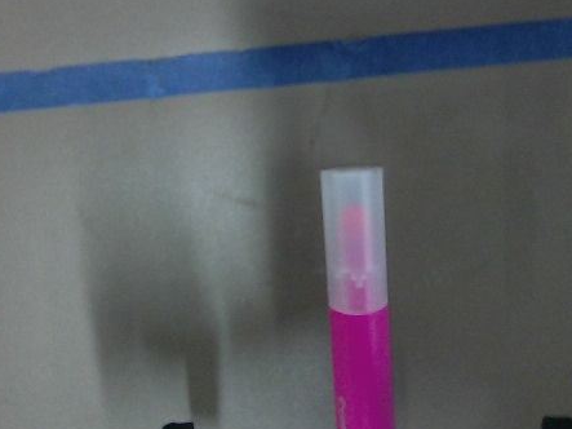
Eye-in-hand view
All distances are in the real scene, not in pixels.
Query: Straight-line distance, point (x=457, y=114) to point (x=122, y=247)?
Result: 0.096m
Query: Find out if point (x=457, y=114) is farther than 0.1m from the camera
Result: yep
Query: How far do you reckon point (x=452, y=362) is from point (x=116, y=20)?
Result: 0.127m
Query: does point (x=122, y=247) exceed 0.07m in distance from the camera
Result: yep
Query: What's the z-distance of point (x=319, y=193) from the camera?
Result: 0.158m
Query: How far is point (x=116, y=20) from where the picture was taken?
Result: 0.154m
Query: In three-dimensional space, how far apart are point (x=93, y=314) and point (x=238, y=109)?
Result: 0.069m
